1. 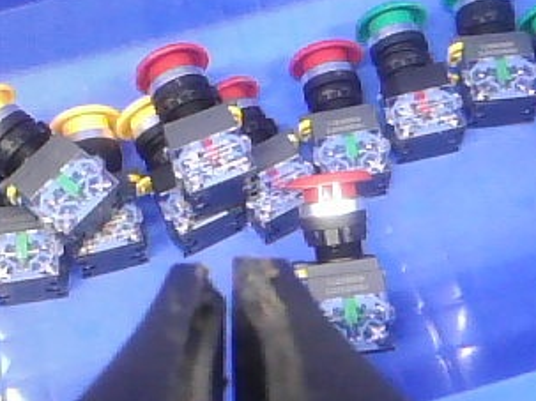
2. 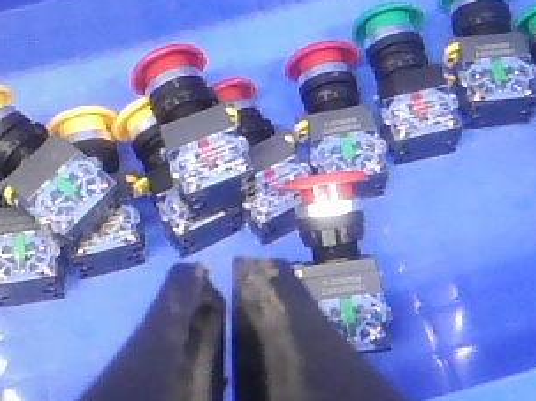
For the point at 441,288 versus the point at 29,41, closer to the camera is the point at 441,288.
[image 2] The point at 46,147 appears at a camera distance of 380 millimeters.
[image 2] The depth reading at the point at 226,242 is 423 millimeters.
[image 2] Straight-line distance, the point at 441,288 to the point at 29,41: 258 millimeters.
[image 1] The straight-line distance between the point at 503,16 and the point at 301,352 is 377 millimeters.
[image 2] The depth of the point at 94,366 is 401 millimeters.
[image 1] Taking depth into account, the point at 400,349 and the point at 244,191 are 98 millimeters apart.
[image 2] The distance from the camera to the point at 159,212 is 410 millimeters.
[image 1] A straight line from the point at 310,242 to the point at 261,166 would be 48 millimeters long.
